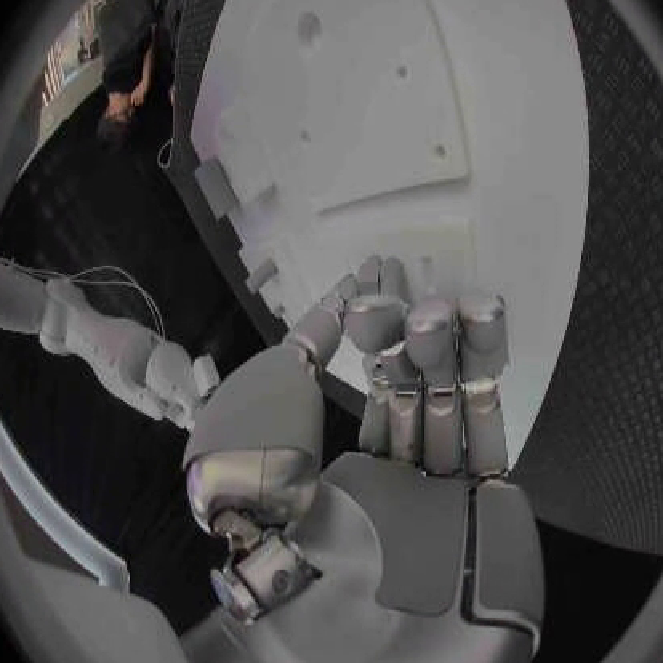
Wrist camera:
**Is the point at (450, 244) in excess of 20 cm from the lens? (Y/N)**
N

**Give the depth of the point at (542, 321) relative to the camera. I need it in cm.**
7.9 cm

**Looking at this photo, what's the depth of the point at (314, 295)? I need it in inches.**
9.4 in

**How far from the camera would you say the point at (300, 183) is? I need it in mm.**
152 mm

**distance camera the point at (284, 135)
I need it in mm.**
129 mm

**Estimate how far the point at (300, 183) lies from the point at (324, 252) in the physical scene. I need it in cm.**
4.9 cm

